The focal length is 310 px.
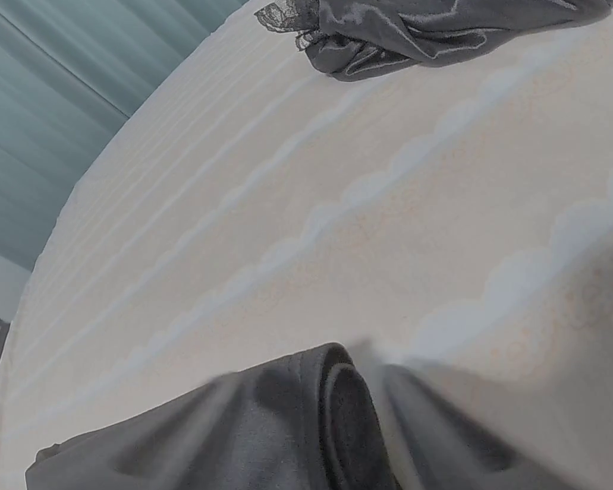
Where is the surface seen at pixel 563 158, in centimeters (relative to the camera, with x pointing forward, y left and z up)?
(9.2, -9.7, 3.0)

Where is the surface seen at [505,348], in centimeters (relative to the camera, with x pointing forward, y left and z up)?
(8.3, -6.1, -3.3)

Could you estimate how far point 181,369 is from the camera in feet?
0.56

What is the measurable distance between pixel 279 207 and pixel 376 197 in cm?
6.5

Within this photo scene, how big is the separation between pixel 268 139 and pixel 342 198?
0.356 feet

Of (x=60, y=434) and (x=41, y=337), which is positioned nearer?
(x=60, y=434)

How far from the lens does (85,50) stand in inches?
41.50

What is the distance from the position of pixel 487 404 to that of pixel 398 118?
0.456 feet

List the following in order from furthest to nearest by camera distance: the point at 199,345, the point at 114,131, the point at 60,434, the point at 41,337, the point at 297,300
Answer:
the point at 114,131 → the point at 41,337 → the point at 60,434 → the point at 199,345 → the point at 297,300

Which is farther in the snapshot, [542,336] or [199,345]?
[199,345]

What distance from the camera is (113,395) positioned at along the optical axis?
0.20 meters

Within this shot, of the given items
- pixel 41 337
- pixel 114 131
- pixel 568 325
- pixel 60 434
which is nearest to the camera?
pixel 568 325

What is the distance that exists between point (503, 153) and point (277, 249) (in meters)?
0.12

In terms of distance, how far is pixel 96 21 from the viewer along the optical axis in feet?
3.21

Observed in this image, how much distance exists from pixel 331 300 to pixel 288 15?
0.21 meters

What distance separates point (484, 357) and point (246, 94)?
33.2cm

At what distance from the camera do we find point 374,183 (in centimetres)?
14.5

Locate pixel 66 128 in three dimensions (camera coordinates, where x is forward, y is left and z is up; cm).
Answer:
(129.3, 127.3, 58.9)

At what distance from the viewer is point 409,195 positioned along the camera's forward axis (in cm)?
13.0

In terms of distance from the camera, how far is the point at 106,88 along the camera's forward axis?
122.0 centimetres

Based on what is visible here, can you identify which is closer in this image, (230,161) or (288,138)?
(288,138)

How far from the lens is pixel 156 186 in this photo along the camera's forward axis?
35.5 cm

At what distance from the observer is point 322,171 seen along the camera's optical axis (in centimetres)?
17.3
